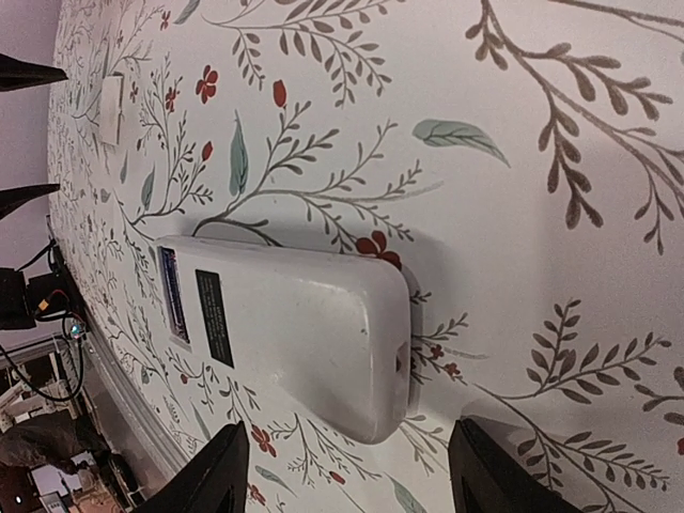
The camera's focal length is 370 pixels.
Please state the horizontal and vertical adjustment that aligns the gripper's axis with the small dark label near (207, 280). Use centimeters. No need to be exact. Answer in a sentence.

5 centimetres left and 3 centimetres up should do it.

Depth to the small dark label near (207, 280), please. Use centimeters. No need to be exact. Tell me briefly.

Approximately 13 centimetres.

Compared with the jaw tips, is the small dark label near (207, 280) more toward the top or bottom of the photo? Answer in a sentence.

The small dark label near (207, 280) is closer to the top edge than the jaw tips.

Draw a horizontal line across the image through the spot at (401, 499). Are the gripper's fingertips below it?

No.

